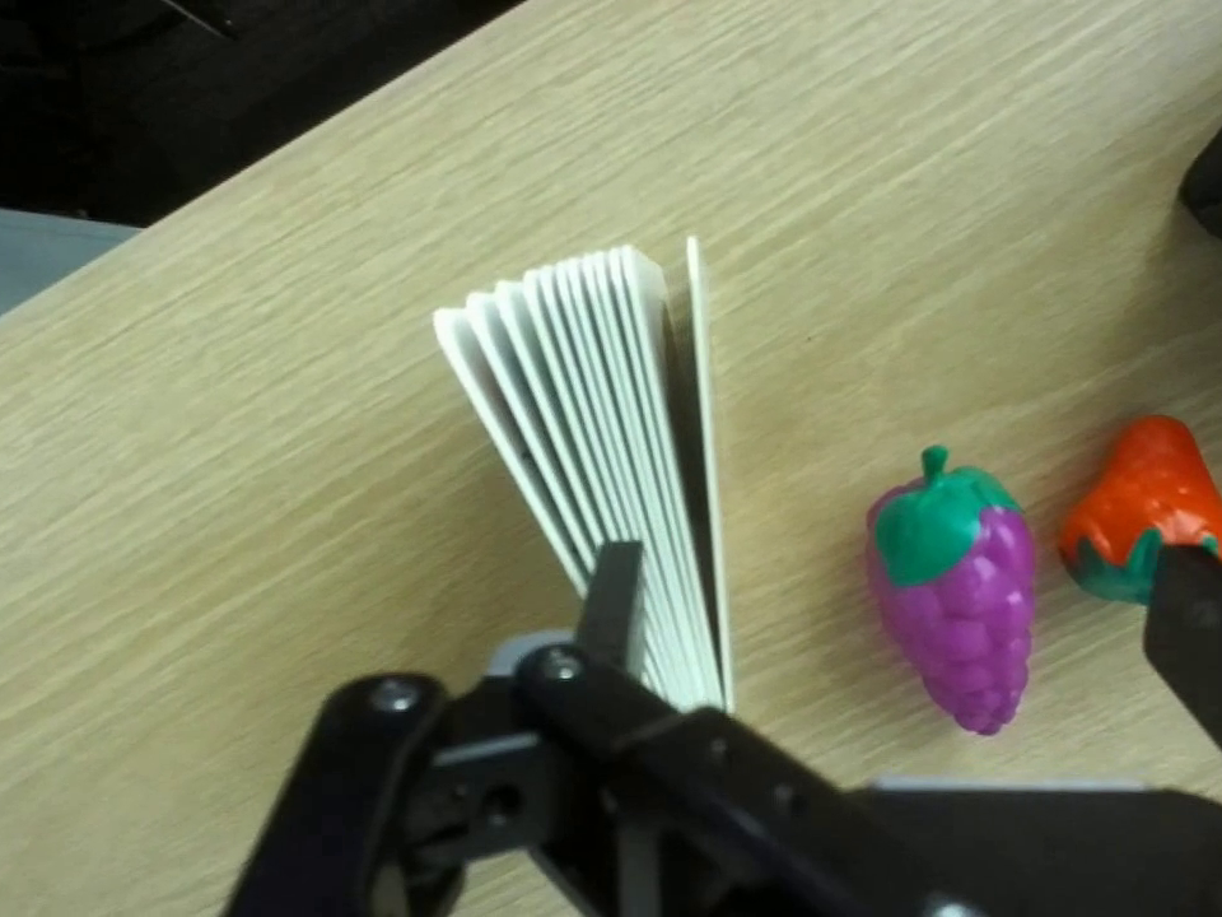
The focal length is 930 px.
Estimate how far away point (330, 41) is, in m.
0.993
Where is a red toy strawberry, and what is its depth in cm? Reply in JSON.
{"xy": [1148, 504], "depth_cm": 23.5}
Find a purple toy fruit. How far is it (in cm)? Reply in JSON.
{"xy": [952, 597], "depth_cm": 22.8}
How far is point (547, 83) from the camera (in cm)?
24.9
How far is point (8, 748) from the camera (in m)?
0.280
